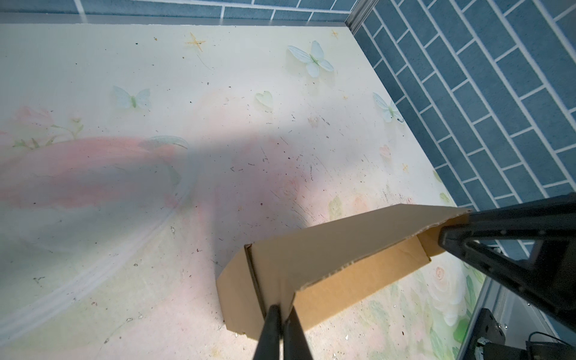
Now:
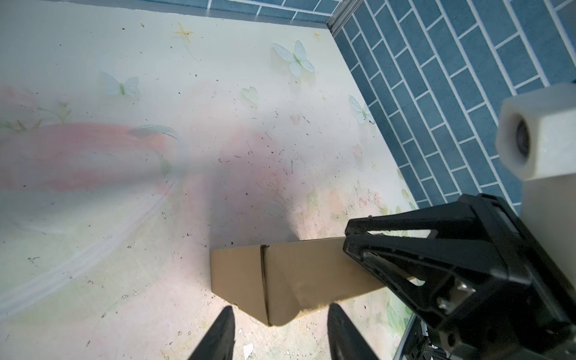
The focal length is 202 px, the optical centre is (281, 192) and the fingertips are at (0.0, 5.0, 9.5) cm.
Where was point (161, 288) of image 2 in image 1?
[168, 310]
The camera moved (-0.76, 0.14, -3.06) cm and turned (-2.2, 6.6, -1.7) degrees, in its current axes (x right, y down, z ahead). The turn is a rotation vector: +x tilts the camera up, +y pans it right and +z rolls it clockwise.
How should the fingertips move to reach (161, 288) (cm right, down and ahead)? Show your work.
Same point in image 1: (168, 310)
Lens distortion: small
With the camera's turn undone = (168, 310) rotated by (2.2, -6.6, 1.7) degrees = (135, 304)
Shift in x = 135 - 161 = -26 px
Pixels from centre = 135 - 281 = -146 px
Depth = (focal length * move right - pixels from centre * move ahead) / shift = (202 * (-0.76) - (-146) * (-3.06)) / (-26) = (-153.52 - 446.76) / (-26) = -600.28 / (-26) = 23.1 cm
Right of the camera ~ -13.7 cm
Down from the camera ~ 10.2 cm
From the fingertips = (right, down, depth) - fingertips = (-13.7, 10.2, 23.1) - (0.0, 5.0, 9.5) = (-13.7, 5.2, 13.6) cm
Would closing now pinch that exact spot? no
